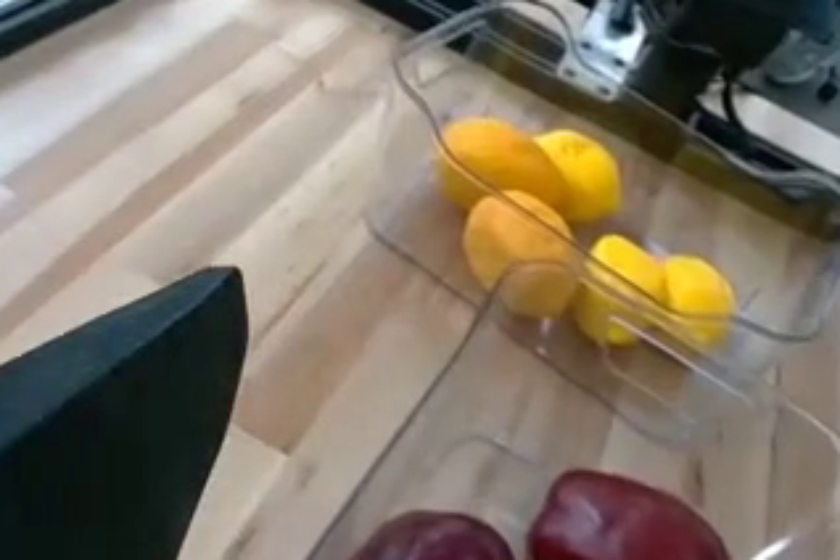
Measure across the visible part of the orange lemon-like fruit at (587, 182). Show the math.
Actual size ≈ 6.1 cm
Edge pixels: (566, 130), (602, 218)
Apparent size = √((602 − 566)² + (218 − 130)²) = 95 px
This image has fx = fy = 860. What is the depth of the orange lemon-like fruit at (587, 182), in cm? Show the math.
Depth = focal length × actual size ÷ apparent size = 860 × 6.1 ÷ 95 = 55.2 cm
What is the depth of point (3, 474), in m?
0.062
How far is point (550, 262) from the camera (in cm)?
46.0
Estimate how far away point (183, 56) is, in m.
0.559
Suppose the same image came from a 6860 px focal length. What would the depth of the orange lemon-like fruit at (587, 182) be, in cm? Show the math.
Depth = focal length × actual size ÷ apparent size = 6860 × 6.1 ÷ 95 = 440.5 cm
